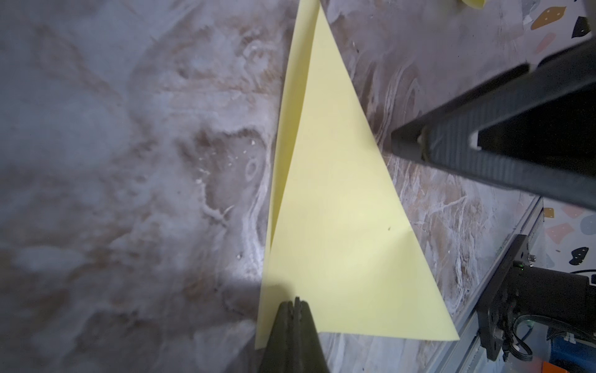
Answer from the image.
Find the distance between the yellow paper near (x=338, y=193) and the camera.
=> about 11 centimeters
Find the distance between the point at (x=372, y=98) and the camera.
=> about 13 centimeters
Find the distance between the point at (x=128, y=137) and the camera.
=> about 7 centimeters
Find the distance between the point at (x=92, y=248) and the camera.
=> about 6 centimeters
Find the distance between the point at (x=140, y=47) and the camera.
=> about 7 centimeters
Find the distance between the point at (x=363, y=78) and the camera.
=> about 13 centimeters
